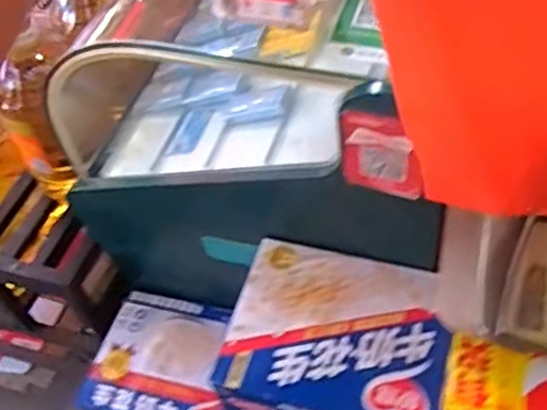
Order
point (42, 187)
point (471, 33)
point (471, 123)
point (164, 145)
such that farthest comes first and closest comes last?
1. point (42, 187)
2. point (164, 145)
3. point (471, 123)
4. point (471, 33)

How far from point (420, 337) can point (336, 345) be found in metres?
0.104

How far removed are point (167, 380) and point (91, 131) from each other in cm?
41.7

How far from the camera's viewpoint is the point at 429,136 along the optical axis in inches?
16.23

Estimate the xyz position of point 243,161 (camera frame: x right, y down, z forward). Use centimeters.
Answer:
(-3.7, -5.8, 86.2)

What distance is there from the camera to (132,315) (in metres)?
1.162

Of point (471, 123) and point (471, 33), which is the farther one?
point (471, 123)

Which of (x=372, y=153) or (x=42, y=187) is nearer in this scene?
(x=372, y=153)

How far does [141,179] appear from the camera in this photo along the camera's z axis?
3.096 feet

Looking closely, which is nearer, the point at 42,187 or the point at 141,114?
the point at 141,114

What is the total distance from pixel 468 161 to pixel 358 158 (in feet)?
0.987

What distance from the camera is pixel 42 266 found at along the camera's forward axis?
1106mm

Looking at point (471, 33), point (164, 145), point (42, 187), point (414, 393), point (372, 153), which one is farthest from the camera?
point (42, 187)

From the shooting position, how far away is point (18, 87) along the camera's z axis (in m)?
1.000

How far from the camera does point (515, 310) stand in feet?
1.801

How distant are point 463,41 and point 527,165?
0.121 m

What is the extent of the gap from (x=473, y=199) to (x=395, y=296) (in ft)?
1.383

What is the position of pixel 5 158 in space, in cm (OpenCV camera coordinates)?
(-47.7, -8.9, 124.4)

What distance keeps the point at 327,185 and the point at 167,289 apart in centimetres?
47.9

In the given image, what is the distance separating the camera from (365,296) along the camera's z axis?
0.850 m

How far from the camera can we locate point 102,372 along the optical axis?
1119 millimetres

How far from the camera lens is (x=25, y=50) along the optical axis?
3.132ft

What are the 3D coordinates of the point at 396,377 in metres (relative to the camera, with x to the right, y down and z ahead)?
(0.147, 0.202, 0.783)
